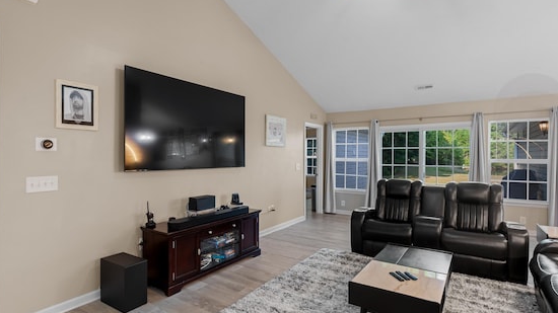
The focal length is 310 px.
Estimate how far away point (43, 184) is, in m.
2.51
